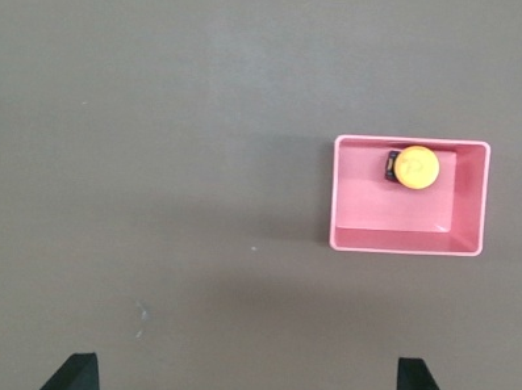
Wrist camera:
Input: What's the minimum gripper opening that fits around the yellow cap at pixel (x=416, y=164)? Tell me briefly.
Output: I'd put it at 1.6 in.
Input: How much distance separates the camera from the yellow cap at pixel (x=416, y=164)? Tell me briefly.
Output: That's 18.5 in.
